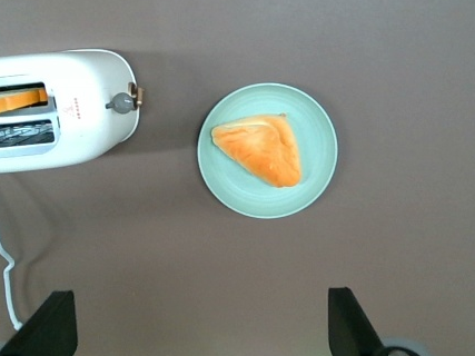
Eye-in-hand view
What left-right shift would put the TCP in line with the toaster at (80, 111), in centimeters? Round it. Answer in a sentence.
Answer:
To line the gripper up with the toaster at (80, 111), it needs to move 16 centimeters left.
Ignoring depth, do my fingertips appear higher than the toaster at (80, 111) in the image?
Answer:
No.
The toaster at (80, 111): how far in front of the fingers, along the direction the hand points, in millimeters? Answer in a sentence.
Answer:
The gripper's remaining advance to be level with the toaster at (80, 111) is 318 millimeters.
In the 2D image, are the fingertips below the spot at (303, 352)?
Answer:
No.
